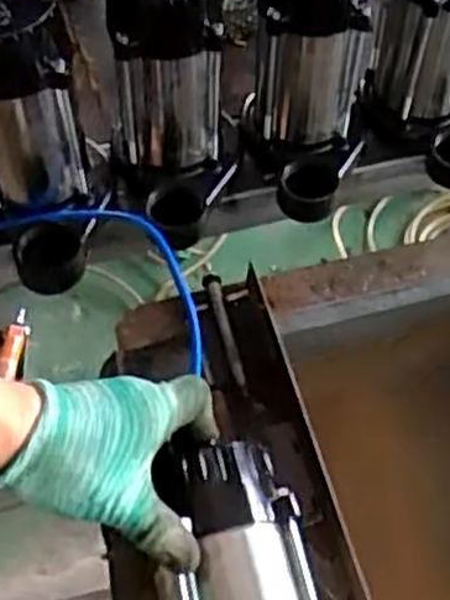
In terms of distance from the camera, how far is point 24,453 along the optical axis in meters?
0.497

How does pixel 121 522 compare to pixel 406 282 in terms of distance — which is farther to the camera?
pixel 406 282

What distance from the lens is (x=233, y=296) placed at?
0.733 m

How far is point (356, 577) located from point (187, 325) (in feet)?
0.771

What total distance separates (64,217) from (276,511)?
0.312 meters

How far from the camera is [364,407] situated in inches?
34.52

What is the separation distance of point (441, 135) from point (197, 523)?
45.5 cm

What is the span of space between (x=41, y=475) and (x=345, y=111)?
17.78 inches

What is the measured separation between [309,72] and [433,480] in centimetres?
40.1

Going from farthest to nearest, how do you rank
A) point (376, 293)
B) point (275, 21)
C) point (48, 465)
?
1. point (376, 293)
2. point (275, 21)
3. point (48, 465)

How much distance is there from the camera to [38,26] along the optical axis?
24.44 inches

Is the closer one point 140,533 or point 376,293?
point 140,533

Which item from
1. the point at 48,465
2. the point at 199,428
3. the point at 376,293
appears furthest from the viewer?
the point at 376,293

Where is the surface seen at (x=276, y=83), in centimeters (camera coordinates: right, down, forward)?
(4.5, -19.2, 75.6)

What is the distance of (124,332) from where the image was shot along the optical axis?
0.732 metres

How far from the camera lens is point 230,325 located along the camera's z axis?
2.402ft

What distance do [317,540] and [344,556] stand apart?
0.104ft

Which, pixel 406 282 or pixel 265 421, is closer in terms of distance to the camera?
pixel 265 421

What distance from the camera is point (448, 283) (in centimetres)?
77.5

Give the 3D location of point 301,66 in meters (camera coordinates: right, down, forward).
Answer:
(0.065, -0.202, 0.733)

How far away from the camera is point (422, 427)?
865mm

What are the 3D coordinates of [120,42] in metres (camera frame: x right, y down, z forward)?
(-0.081, -0.198, 0.658)

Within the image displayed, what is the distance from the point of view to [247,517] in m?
0.555
